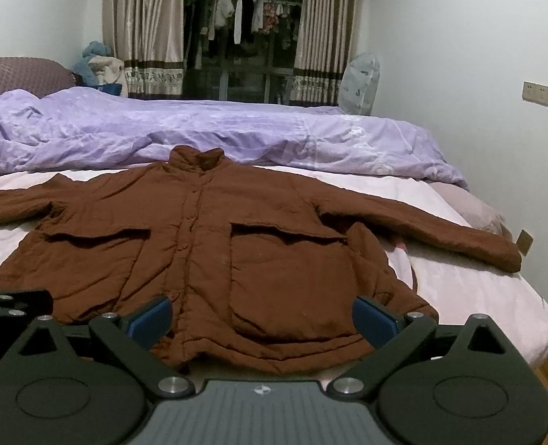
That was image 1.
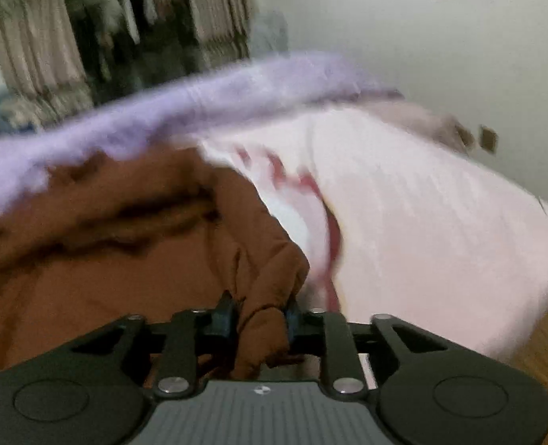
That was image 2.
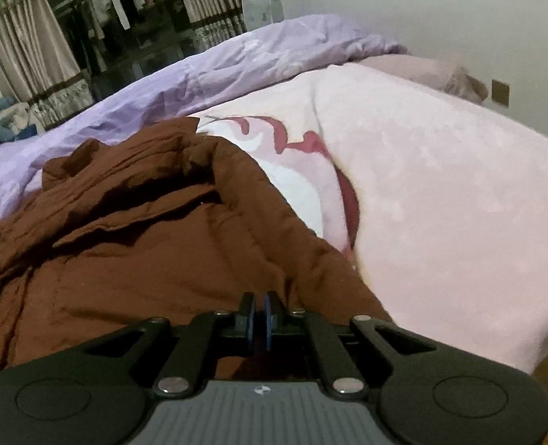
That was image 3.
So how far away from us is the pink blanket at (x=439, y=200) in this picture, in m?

I'd estimate 0.21 m.

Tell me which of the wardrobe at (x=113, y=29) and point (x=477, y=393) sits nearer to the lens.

Looks like point (x=477, y=393).

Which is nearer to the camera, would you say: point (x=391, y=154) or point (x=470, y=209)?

The nearer one is point (x=470, y=209).

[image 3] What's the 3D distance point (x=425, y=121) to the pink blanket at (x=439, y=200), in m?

I'd say 0.15 m.

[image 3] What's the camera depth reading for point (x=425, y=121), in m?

It's about 0.31 m away.

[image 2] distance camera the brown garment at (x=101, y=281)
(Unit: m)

0.24 m, roughly.

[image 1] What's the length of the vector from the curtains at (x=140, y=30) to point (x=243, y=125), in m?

Around 2.12 m, point to point.

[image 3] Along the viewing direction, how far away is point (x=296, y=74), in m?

About 0.60 m from the camera.

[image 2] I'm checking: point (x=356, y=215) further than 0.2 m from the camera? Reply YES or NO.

YES

